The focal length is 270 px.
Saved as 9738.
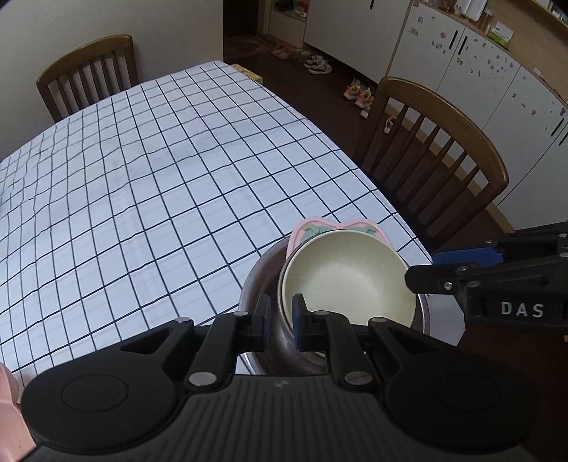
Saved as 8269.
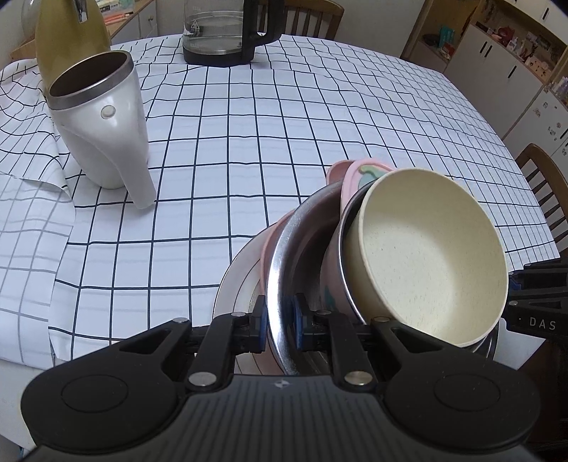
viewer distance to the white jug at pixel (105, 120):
15.8 centimetres.
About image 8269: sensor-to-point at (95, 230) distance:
22.7 centimetres.
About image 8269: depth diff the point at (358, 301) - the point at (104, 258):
-9.6 centimetres.
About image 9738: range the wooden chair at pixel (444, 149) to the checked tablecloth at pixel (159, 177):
71.8 centimetres.
